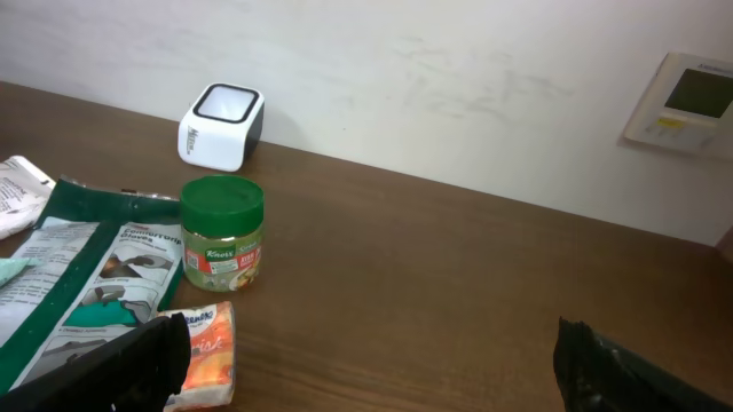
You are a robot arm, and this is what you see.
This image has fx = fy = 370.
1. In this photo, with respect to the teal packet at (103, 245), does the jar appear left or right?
Right.
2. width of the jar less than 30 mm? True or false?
False.
